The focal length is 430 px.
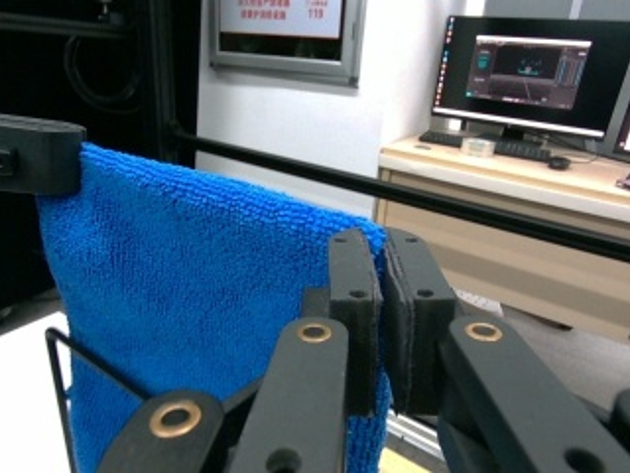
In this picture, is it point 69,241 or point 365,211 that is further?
point 365,211

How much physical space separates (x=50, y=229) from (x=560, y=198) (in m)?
1.202

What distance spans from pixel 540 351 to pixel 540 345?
4.3 centimetres

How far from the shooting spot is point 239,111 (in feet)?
5.454

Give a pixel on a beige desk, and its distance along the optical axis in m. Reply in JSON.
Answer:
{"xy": [550, 198], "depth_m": 1.116}

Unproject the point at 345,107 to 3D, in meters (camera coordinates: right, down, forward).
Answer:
(0.102, -0.425, 1.405)

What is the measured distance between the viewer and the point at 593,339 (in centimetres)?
171.6

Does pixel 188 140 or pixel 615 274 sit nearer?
pixel 615 274

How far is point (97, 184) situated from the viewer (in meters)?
0.162

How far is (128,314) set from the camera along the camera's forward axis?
0.171 m

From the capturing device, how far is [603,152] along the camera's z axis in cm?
139.4

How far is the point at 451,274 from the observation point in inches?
55.53

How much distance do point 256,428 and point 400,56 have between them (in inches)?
57.53

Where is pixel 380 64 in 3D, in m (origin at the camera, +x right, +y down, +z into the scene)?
(0.203, -0.527, 1.297)

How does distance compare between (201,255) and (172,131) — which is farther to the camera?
(172,131)

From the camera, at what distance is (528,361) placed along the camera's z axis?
0.061 metres

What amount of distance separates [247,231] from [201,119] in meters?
1.784

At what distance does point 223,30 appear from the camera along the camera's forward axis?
159.2 cm
